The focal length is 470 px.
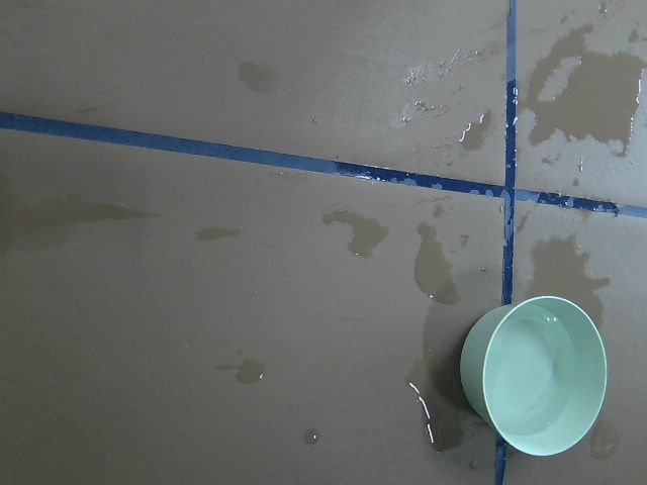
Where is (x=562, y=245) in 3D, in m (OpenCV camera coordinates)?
(0.215, 0.000, 0.423)

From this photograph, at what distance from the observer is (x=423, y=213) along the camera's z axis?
37.7 centimetres

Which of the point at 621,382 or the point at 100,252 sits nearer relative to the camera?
the point at 100,252

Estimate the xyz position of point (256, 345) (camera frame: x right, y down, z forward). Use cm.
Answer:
(-4.7, 6.9, 32.7)

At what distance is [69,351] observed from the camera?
0.947ft

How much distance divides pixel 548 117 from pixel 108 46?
365 millimetres

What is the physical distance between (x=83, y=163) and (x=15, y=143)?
3.9cm

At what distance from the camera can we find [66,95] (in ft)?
0.970

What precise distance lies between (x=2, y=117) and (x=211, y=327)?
0.182 m

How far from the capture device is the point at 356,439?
34.7cm

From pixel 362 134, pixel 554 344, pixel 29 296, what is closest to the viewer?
pixel 29 296

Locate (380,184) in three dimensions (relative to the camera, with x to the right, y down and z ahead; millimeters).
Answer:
(44, -47, 366)

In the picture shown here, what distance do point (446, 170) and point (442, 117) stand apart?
1.72 inches

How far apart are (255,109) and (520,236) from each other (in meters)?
0.248

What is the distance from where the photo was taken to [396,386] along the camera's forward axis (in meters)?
0.361

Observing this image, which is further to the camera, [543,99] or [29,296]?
[543,99]

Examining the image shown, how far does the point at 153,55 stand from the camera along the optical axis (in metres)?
0.315

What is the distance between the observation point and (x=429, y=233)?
0.378 meters

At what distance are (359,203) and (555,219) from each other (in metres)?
0.192

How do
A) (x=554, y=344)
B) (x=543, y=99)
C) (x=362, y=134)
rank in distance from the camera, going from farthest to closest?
(x=543, y=99), (x=554, y=344), (x=362, y=134)

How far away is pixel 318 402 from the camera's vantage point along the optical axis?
340 millimetres

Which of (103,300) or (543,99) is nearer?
(103,300)

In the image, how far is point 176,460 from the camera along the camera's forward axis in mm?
305
